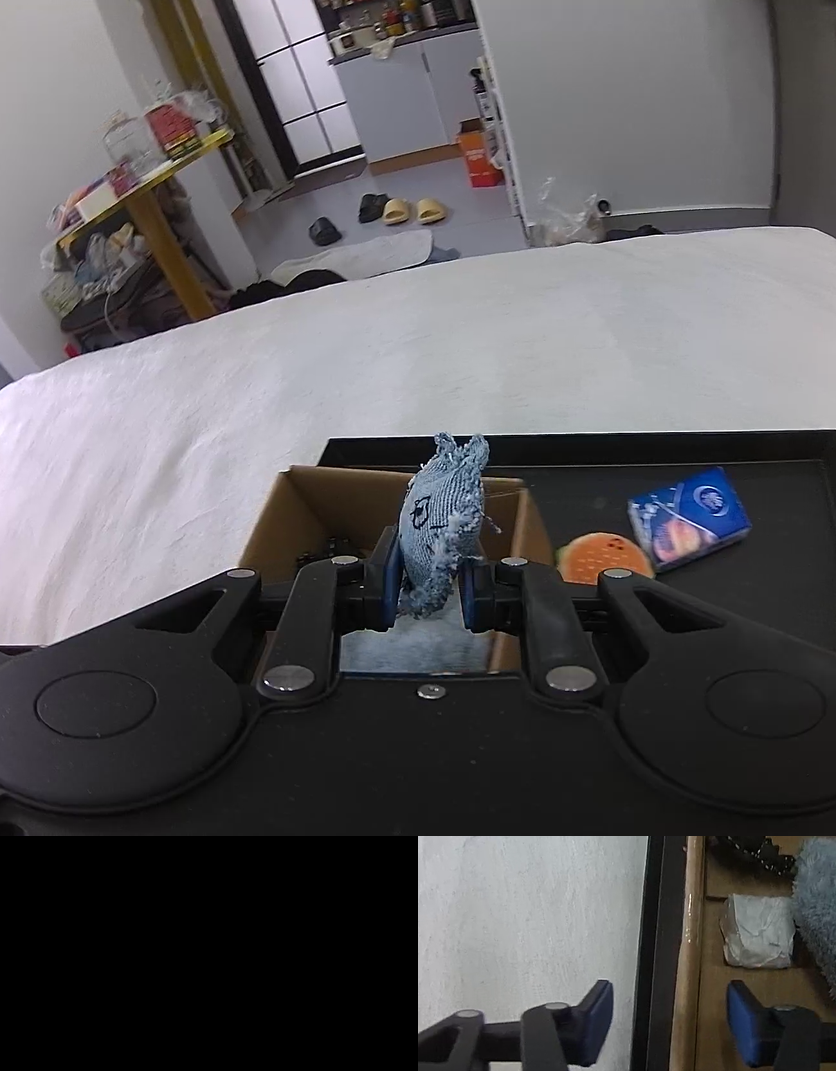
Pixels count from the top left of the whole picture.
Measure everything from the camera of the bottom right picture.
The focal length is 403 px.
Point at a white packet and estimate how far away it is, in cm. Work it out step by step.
Pixel: (758, 931)
Opposite edges: (755, 968), (759, 895)
Size in the image = sqrt((759 - 755)^2 + (968 - 895)^2) = 73 px
Physical size: about 4.1 cm
Depth = focal length * physical size / size in the image = 403 * 4.1 / 73 = 22.6 cm
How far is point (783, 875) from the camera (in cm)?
24.7
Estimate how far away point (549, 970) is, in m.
0.255
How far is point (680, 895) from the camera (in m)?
0.256
